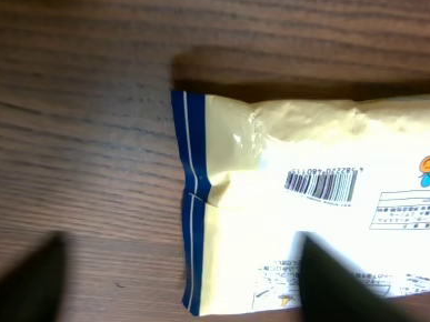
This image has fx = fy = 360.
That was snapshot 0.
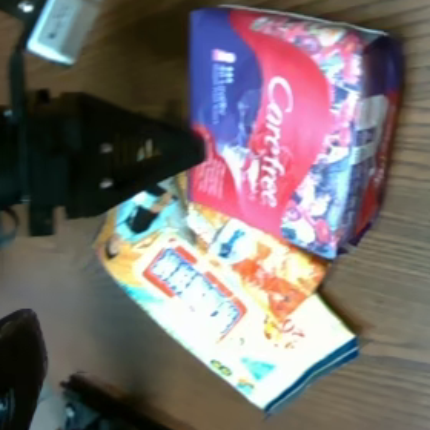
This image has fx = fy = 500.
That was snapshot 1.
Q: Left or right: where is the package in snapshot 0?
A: Right
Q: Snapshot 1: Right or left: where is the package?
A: Right
